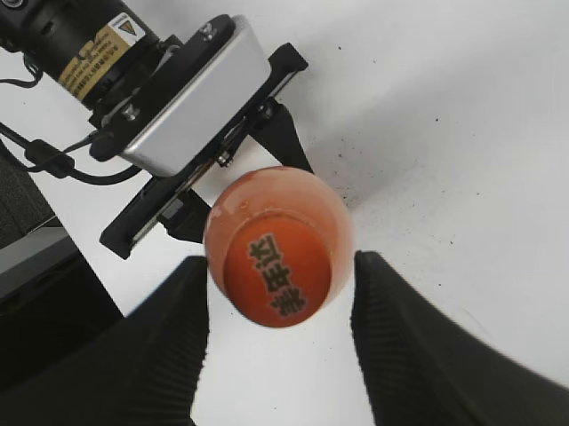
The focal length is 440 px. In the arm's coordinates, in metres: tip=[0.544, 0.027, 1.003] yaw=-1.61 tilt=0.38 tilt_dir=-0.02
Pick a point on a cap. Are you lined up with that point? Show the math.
Cap: pixel (277, 274)
Spot straight below the gripper: (282, 288)
Gap right in the image ≈ -0.001 m
Gap up in the image ≈ 0.005 m
Image right, in the arm's axes = (cos(yaw), sin(yaw)) = (cos(-1.61), sin(-1.61)) = (-0.039, -0.999)
Image up, in the arm's axes = (-sin(yaw), cos(yaw)) = (0.999, -0.039)
Move = gap right × image right + gap up × image up = -0.001 × (-0.039, -0.999) + 0.005 × (0.999, -0.039) = (0.005, 0.001) m
New position = tip + move = (0.544, 0.027) + (0.005, 0.001) = (0.549, 0.028) m
Length of the move = √(0.005² + 0.001²) = 0.005 m
Lined up (within 0.02 m)? 0.005 < 0.02, so yes
